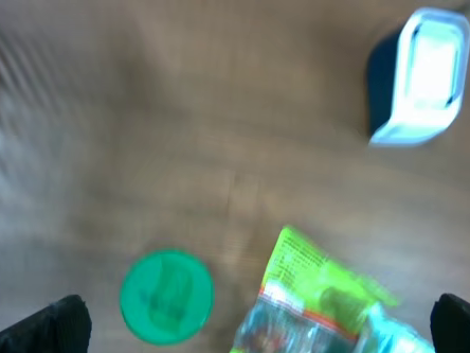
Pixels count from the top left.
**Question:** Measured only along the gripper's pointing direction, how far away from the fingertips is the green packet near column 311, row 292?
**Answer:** 8in.

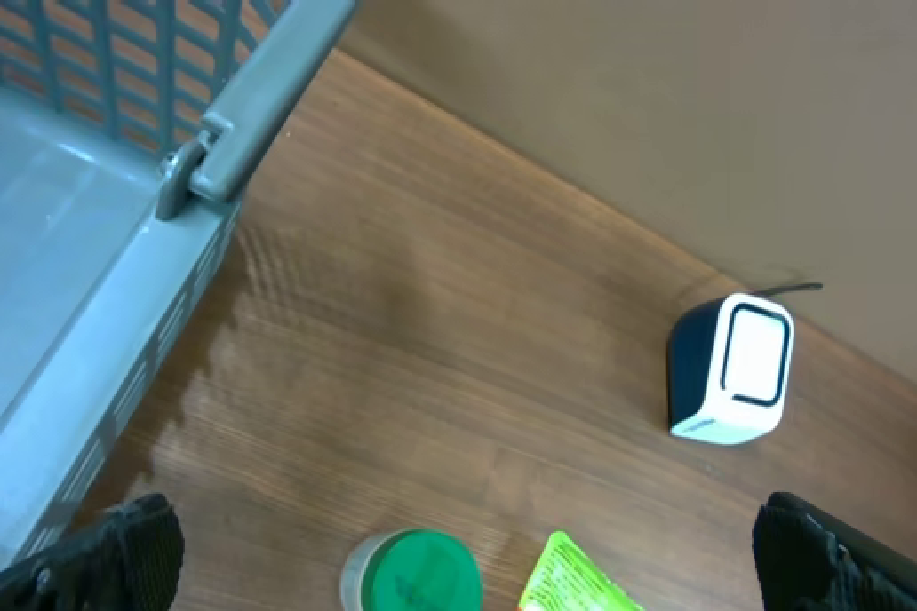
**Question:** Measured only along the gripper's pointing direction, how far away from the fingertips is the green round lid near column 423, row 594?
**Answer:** 6in.

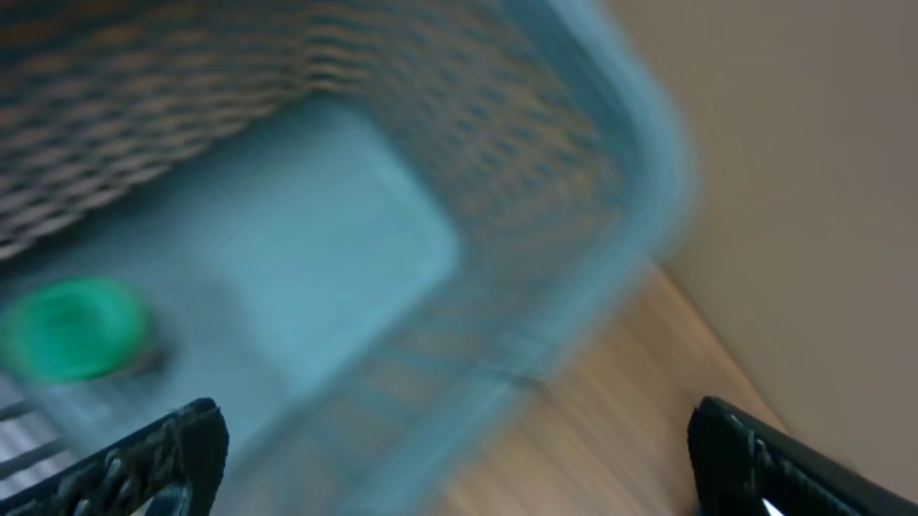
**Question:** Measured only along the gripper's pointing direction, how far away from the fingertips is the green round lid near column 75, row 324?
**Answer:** 7in.

